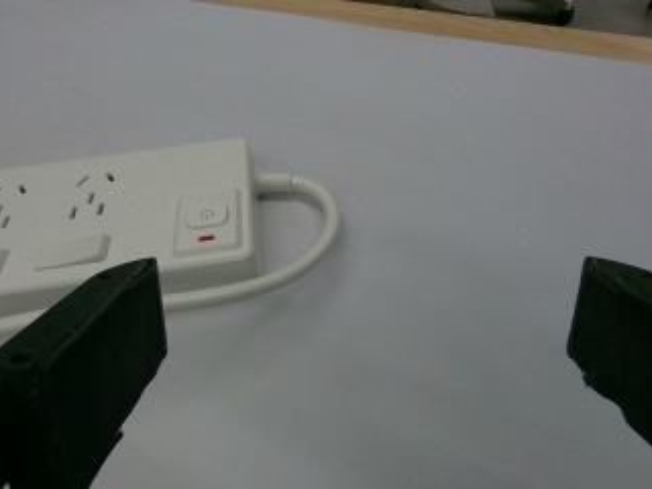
Distance from camera to the power strip seen at (70, 239): does it exceed 0.098 m?
yes
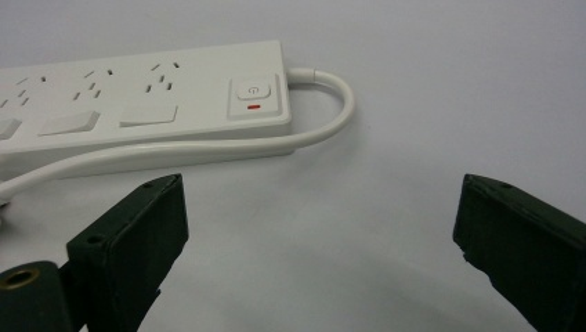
Distance from camera to the surface at (333, 238): does it exceed 0.2 m?
no
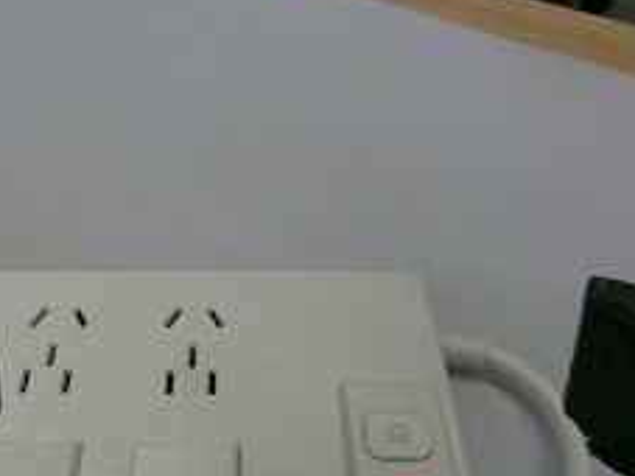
Distance from camera to the strip seen at (194, 399): does it exceed 0.4 m?
no
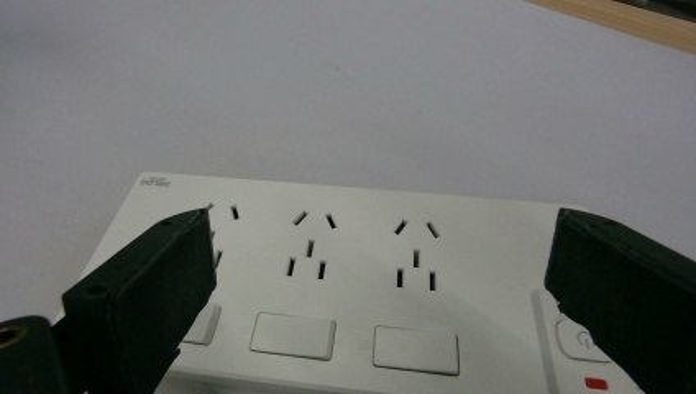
Distance from camera to the white power strip seen at (345, 278): does it exceed 0.06 m?
yes
